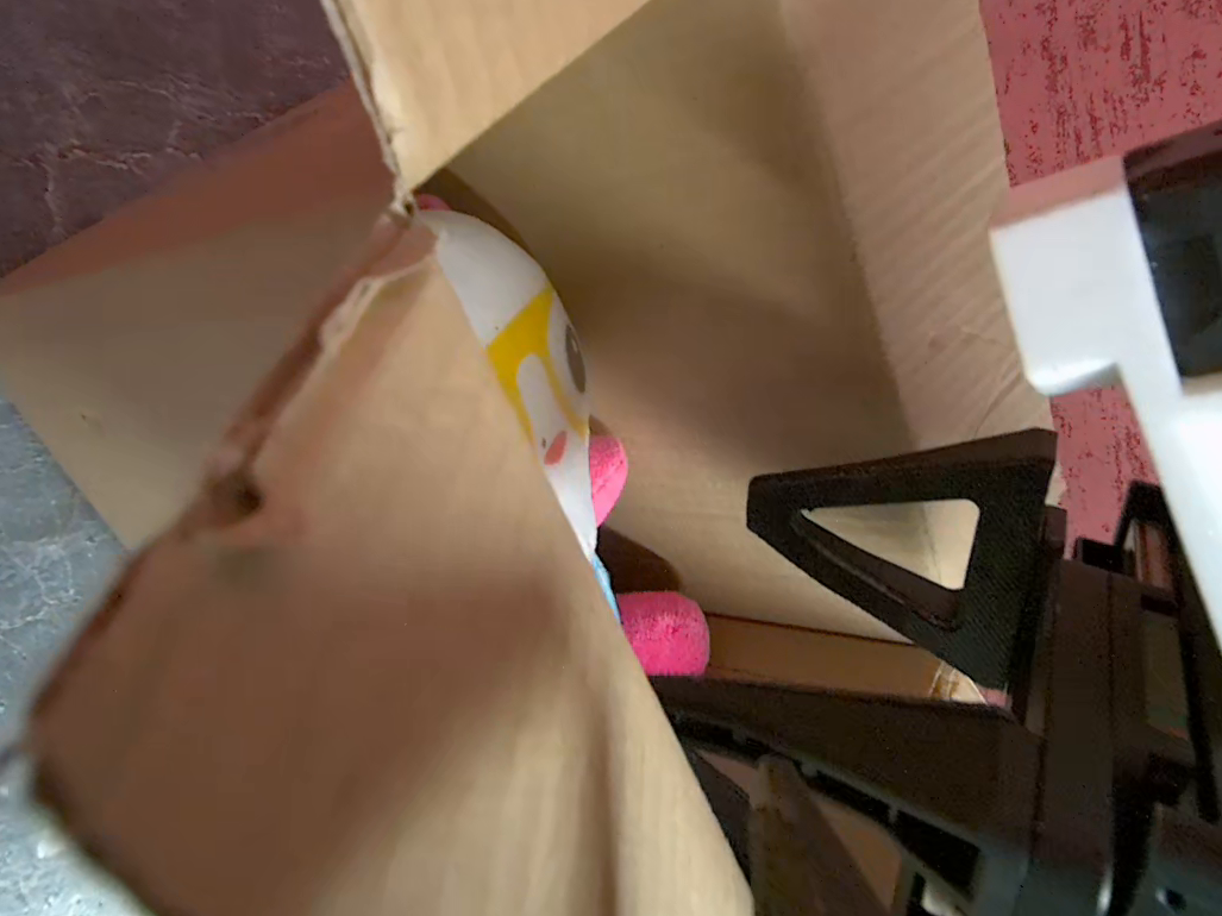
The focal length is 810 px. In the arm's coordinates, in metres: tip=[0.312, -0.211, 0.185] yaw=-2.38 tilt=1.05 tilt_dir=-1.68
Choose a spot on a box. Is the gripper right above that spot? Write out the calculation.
Box: pixel (443, 857)
Going straight down, the gripper lands at: (9, 633)
Error right in the image ~ -0.039 m, after correcting for the viewing angle (in raw pixels, the point is right of the landing spot)
Error up in the image ~ 0.013 m, after correcting for the viewing angle (in raw pixels, the point is below the landing spot)
Image right, in the arm's axes = (cos(yaw), sin(yaw)) = (cos(-2.38), sin(-2.38)) = (-0.724, -0.690)
Image up, in the arm's axes = (-sin(yaw), cos(yaw)) = (0.690, -0.724)
Move = error right * image right + error up * image up = -0.039 * (-0.724, -0.690) + 0.013 * (0.690, -0.724) = (0.037, 0.017) m
Target = tip + move = (0.312, -0.211) + (0.037, 0.017) = (0.349, -0.194) m
Length of the move = sqrt(0.037**2 + 0.017**2) = 0.041 m
Lined up (within 0.02 m)? 0.041 >= 0.02, so no
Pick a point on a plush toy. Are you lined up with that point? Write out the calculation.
Plush toy: pixel (553, 371)
Going straight down, the gripper lands at: (9, 633)
Error right in the image ~ 0.093 m
Error up in the image ~ 0.062 m
Image right, in the arm's axes = (cos(yaw), sin(yaw)) = (cos(-2.38), sin(-2.38)) = (-0.724, -0.690)
Image up, in the arm's axes = (-sin(yaw), cos(yaw)) = (0.690, -0.724)
Move = error right * image right + error up * image up = 0.093 * (-0.724, -0.690) + 0.062 * (0.690, -0.724) = (-0.025, -0.109) m
Target = tip + move = (0.312, -0.211) + (-0.025, -0.109) = (0.287, -0.320) m
Length of the move = sqrt((-0.025)**2 + (-0.109)**2) = 0.112 m
Lined up (within 0.02 m)? 0.112 >= 0.02, so no
